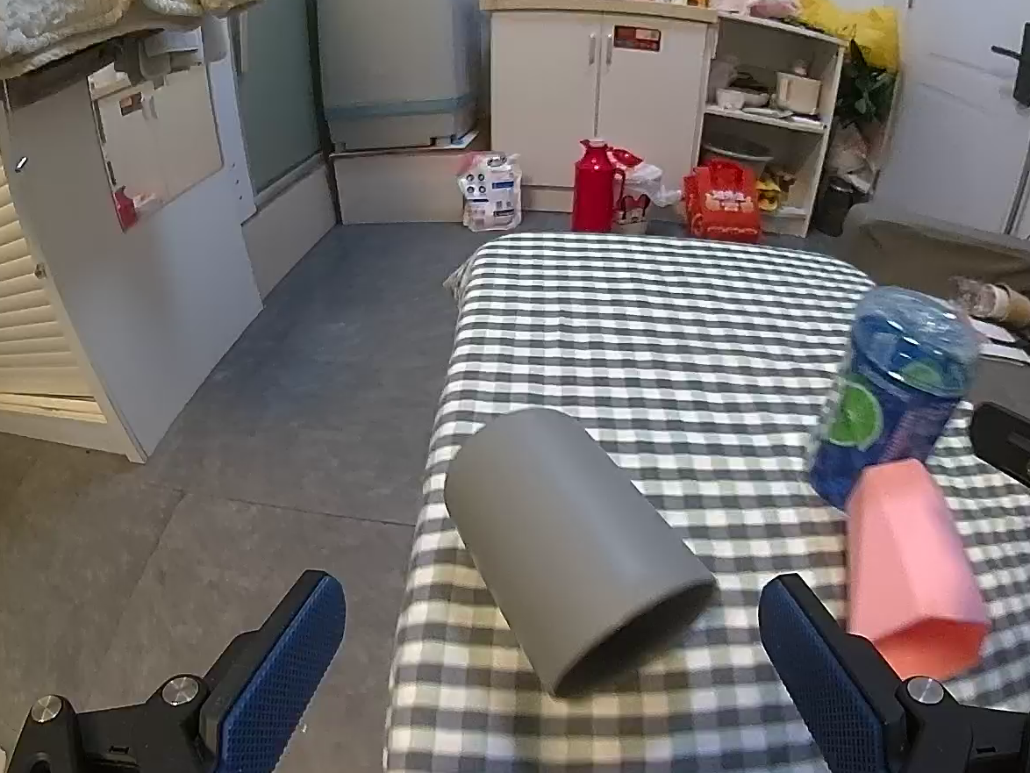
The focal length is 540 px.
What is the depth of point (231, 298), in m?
1.21
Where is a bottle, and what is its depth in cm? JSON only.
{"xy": [909, 371], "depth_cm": 20.7}
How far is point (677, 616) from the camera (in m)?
0.20
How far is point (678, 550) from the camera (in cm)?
17.7
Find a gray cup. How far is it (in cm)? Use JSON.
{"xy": [592, 581], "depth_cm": 16.3}
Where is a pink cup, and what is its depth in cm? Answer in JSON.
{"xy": [913, 593], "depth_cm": 16.6}
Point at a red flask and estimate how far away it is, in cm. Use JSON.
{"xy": [597, 173], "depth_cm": 139.5}
